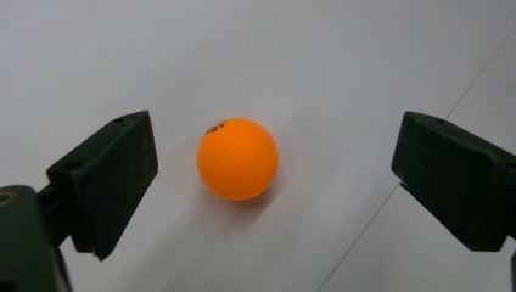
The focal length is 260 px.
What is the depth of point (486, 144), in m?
0.067
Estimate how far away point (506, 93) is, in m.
0.185
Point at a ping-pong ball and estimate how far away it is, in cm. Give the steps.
Position in the image: (237, 151)
Edge pixels: (237, 118), (237, 200)
Size in pixels = 200 - 118 = 82 px
Actual size ≈ 3.8 cm
Depth = focal length * actual size / size in pixels = 260 * 3.8 / 82 = 12.0 cm
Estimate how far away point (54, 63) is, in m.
0.171
